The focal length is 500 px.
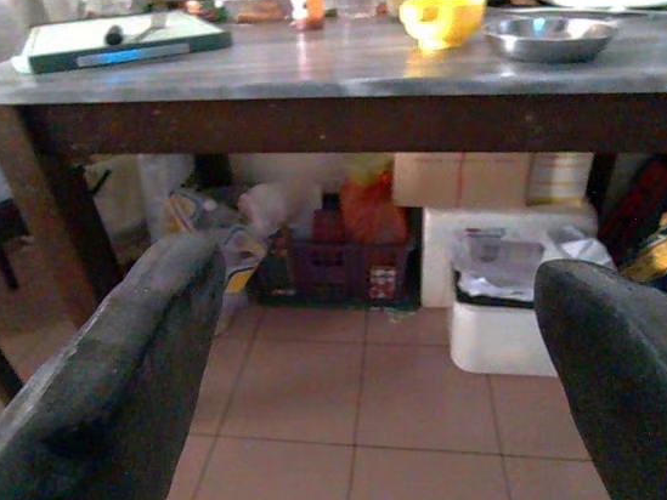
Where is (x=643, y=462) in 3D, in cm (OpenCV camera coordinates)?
(4.4, 3.0, 6.8)

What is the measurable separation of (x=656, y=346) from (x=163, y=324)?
0.070m

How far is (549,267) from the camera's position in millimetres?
100

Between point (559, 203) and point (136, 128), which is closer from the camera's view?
point (136, 128)

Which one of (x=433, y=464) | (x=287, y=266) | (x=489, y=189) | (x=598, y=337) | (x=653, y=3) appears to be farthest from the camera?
(x=287, y=266)

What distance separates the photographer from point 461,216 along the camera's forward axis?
1104 mm

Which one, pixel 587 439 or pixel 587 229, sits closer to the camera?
pixel 587 439

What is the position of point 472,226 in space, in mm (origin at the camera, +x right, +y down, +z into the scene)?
(315, -55, 1105)

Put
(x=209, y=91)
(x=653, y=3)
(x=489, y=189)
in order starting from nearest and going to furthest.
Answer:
(x=209, y=91) < (x=653, y=3) < (x=489, y=189)

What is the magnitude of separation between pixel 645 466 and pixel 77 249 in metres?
0.820

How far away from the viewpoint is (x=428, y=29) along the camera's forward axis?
0.621 meters

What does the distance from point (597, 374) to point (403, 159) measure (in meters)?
1.027

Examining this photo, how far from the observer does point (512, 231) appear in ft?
3.539

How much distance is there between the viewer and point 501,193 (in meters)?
1.094

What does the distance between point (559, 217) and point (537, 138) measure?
56.1 centimetres

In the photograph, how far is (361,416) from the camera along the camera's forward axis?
3.384 ft

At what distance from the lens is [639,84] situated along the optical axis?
1.618 feet

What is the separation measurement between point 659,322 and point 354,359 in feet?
3.674

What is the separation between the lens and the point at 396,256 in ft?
4.022

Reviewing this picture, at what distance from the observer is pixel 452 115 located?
560 mm

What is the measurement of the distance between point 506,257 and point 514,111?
51.4 cm

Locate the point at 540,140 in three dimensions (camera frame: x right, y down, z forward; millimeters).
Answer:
(245, -131, 570)

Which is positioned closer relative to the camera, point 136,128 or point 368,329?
point 136,128
